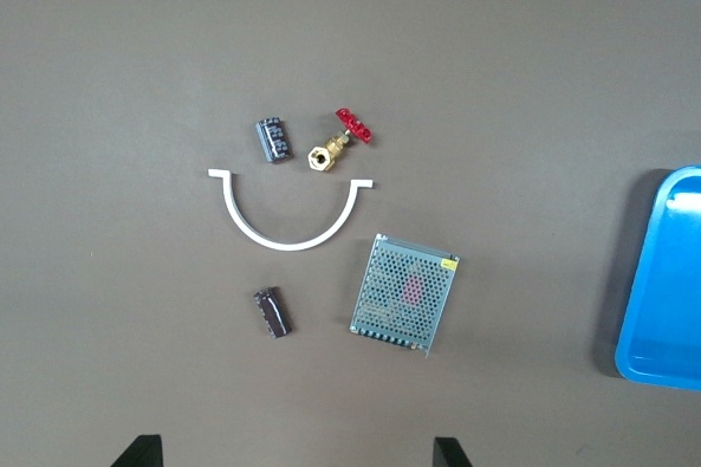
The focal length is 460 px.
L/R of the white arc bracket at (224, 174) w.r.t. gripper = left
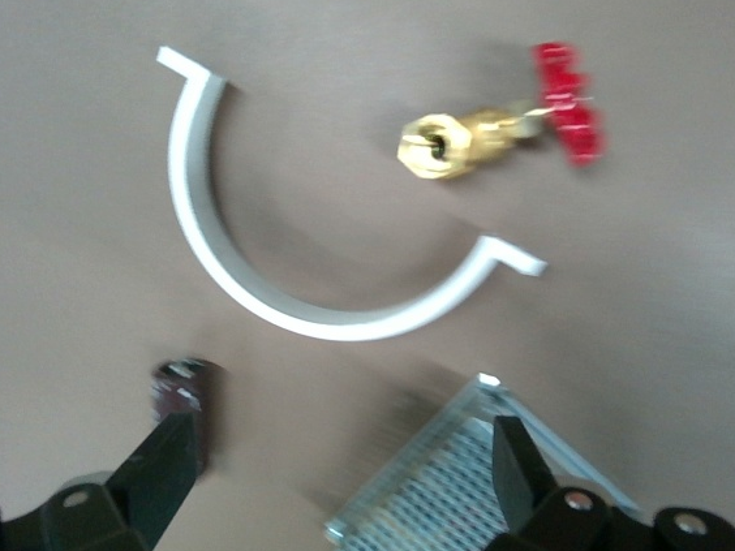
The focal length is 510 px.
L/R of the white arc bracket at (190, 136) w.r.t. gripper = left
